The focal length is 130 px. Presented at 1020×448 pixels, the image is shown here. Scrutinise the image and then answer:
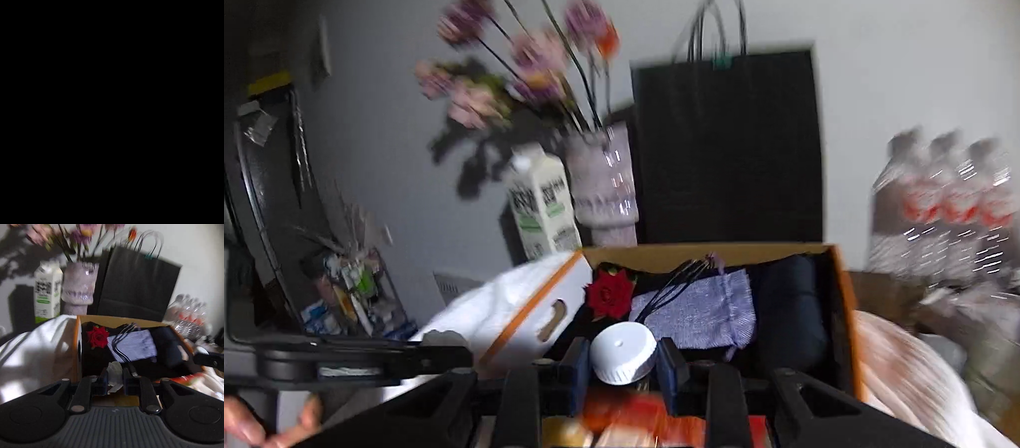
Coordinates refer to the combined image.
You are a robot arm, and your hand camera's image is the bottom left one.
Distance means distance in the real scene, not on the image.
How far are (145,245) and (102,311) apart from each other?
0.316 metres

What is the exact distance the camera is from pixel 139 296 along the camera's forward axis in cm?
41.7

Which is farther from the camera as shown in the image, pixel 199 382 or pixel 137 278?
pixel 137 278

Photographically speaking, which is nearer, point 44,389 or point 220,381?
point 44,389

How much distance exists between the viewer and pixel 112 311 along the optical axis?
0.439 m

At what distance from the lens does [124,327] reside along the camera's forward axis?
37.8cm

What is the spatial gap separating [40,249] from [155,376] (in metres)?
0.615

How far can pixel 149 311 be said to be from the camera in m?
0.441

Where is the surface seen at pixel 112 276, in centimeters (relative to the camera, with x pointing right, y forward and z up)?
(0.0, 37.9, 18.7)

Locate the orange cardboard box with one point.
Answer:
(77, 344)

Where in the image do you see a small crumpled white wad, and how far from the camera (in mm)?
[115,371], 131 mm

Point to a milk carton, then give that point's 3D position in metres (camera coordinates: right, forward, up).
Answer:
(47,296), at (-0.194, 0.341, 0.119)

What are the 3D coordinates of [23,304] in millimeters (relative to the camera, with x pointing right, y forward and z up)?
(-435, 508, 158)

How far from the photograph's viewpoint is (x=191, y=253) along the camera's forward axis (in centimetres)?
39.6

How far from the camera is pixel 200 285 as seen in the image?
1.558 feet

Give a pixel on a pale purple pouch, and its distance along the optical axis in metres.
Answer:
(134, 344), 0.360 metres

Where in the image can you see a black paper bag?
(138,287)

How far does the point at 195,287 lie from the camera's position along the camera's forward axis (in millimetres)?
482

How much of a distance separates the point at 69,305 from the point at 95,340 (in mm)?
183

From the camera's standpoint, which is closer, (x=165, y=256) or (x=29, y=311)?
(x=165, y=256)

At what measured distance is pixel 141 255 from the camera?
1.159ft

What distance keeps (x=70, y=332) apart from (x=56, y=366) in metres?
0.107

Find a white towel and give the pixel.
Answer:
[29, 348]
